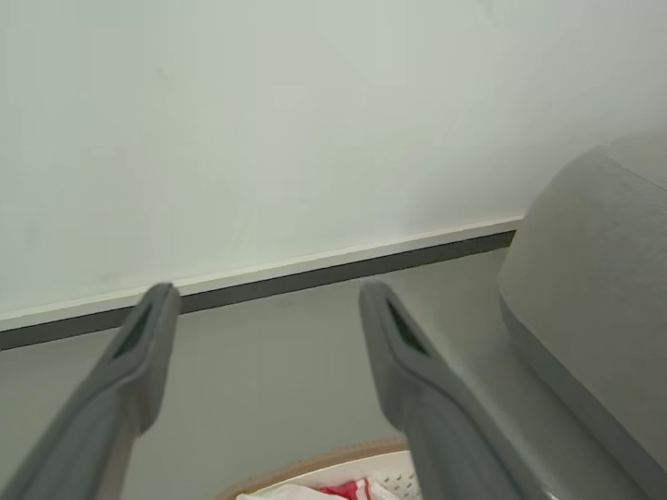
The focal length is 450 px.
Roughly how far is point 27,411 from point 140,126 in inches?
16.13

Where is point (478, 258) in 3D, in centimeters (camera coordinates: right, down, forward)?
(27.0, 1.7, 90.5)

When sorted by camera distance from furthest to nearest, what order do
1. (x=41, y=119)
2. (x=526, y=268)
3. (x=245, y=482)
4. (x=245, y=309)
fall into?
1. (x=245, y=309)
2. (x=526, y=268)
3. (x=41, y=119)
4. (x=245, y=482)

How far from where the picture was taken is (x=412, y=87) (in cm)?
65.7

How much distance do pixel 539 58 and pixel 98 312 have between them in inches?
30.10

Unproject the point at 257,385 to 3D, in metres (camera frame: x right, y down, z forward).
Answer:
(-0.106, 0.191, 0.618)

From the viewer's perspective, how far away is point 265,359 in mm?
657

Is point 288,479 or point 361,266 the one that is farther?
point 361,266

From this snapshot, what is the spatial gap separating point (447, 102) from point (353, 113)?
15.0 cm

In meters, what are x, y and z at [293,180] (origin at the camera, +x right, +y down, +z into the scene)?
(-0.059, -0.101, 0.662)

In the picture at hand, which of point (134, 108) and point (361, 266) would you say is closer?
point (134, 108)

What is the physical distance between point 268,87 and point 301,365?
0.39 meters

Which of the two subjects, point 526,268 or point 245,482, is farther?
point 526,268

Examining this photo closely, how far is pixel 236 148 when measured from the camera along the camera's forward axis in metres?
0.60

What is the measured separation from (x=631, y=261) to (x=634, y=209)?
0.05 meters

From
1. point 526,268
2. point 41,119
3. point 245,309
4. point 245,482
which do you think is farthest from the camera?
point 245,309

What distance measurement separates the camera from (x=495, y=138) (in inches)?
30.57

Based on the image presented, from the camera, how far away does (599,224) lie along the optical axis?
1.675ft

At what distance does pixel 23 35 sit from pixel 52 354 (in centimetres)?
44.1

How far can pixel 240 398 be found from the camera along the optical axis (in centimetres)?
59.7

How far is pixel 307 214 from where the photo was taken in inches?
27.82

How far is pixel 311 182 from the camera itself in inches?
26.69

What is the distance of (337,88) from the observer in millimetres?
611
